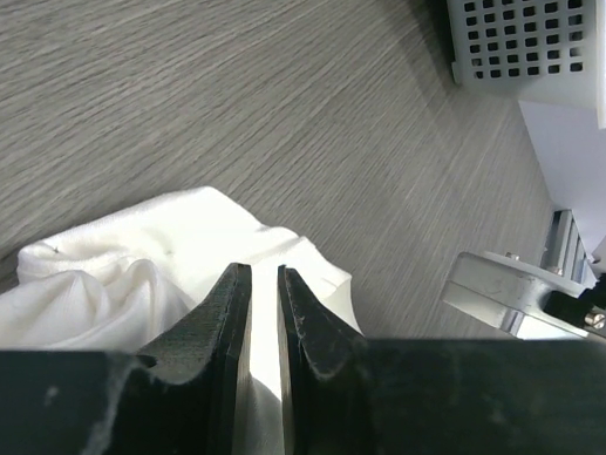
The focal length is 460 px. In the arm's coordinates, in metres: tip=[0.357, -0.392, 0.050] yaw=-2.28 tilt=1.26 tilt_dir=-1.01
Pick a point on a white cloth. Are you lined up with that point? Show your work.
White cloth: at (106, 284)
Spot straight below the gripper: (197, 288)
Error right in the picture ~ -0.040 m
Error up in the picture ~ -0.003 m
Picture right, in the arm's axes = (cos(yaw), sin(yaw)) = (cos(-2.28), sin(-2.28)) = (-0.651, -0.759)
Picture up, in the arm's axes = (-sin(yaw), cos(yaw)) = (0.759, -0.651)
Move = error right * picture right + error up * picture up = -0.040 * (-0.651, -0.759) + (-0.003) * (0.759, -0.651) = (0.024, 0.032) m
New position = tip + move = (0.357, -0.392) + (0.024, 0.032) = (0.381, -0.360) m
Distance to move = sqrt(0.024**2 + 0.032**2) = 0.040 m
Lined up (within 0.02 m)? 0.040 >= 0.02, so no
